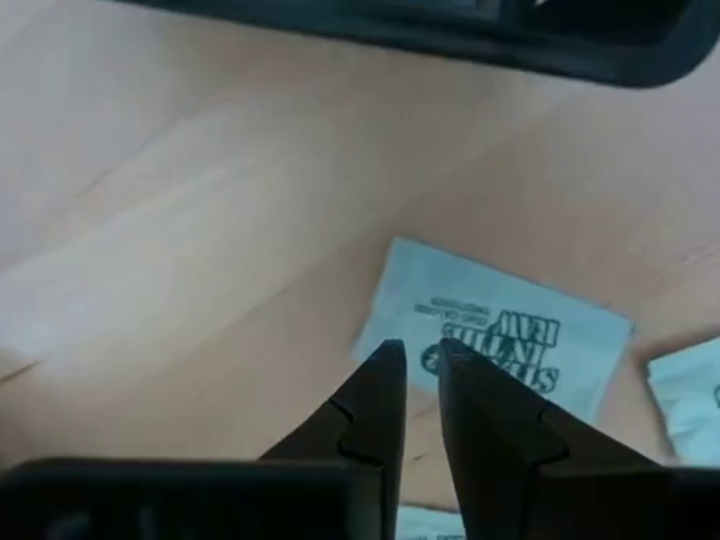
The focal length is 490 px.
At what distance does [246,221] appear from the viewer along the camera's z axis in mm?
121

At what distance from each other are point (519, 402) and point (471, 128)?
0.217ft

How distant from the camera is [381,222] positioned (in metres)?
0.12

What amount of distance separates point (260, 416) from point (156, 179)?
2.65 inches

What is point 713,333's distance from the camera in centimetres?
11.9

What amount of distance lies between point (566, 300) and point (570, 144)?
0.04 m

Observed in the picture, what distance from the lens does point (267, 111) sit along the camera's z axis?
0.12 metres

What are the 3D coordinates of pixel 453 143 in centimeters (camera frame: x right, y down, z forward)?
(2.2, -3.0, 11.4)

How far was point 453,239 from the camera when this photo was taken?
0.12 metres

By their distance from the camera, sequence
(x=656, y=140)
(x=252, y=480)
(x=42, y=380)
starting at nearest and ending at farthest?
(x=252, y=480), (x=656, y=140), (x=42, y=380)

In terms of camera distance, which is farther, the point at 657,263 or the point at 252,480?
the point at 657,263

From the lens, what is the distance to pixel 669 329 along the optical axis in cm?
12.0

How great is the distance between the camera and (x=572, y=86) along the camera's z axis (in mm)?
109

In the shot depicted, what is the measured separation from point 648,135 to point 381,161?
61 mm

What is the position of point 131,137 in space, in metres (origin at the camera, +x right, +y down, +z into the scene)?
(-0.056, -0.032, 0.118)

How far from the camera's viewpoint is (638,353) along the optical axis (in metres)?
0.12

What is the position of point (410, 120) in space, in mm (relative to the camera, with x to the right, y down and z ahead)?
(12, -35, 113)

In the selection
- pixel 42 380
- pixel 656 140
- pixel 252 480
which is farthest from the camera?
pixel 42 380

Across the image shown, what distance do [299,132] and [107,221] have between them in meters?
0.06

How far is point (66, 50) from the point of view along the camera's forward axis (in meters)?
0.12

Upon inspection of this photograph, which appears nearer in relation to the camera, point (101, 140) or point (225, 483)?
point (225, 483)

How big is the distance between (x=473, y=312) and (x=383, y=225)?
31mm
